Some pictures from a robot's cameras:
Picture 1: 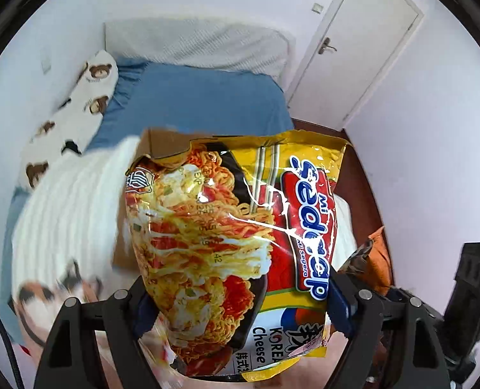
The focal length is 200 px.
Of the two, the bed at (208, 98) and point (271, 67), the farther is point (271, 67).
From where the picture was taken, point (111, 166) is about 0.32 m away.
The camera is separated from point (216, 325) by 0.07 m.
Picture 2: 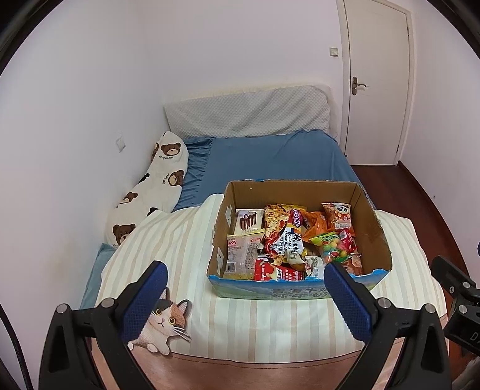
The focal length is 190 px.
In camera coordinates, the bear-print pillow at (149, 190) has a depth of 1.15 m.
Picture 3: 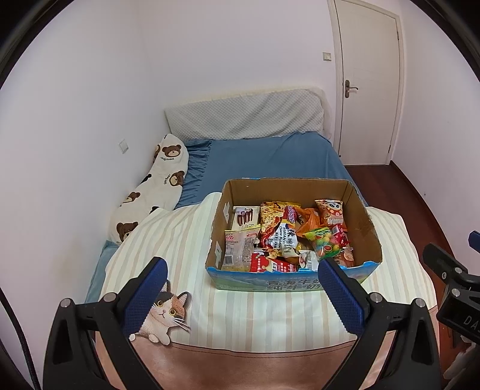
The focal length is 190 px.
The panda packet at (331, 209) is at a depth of 0.42 m.
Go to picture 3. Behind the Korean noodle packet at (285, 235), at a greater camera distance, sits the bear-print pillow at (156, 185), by 0.77 m.
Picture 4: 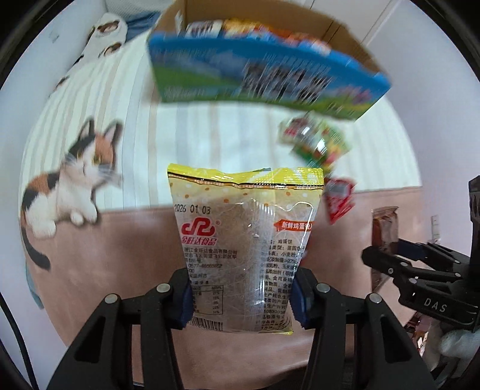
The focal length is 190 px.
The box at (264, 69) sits 0.17 m from the camera.
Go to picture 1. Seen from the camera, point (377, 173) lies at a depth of 1.63 m.
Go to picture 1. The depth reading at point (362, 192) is 1.66 m.
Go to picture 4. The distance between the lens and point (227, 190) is 0.08 m.
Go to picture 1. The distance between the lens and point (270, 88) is 1.28 m.
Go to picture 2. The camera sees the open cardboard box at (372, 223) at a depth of 0.33 m.
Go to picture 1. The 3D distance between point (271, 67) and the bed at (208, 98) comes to 0.73 m.
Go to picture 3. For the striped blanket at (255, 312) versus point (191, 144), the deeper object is point (191, 144).
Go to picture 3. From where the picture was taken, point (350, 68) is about 1.14 m away.
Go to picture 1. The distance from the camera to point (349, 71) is 1.44 m.
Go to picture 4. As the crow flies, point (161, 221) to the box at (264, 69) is 0.22 m.
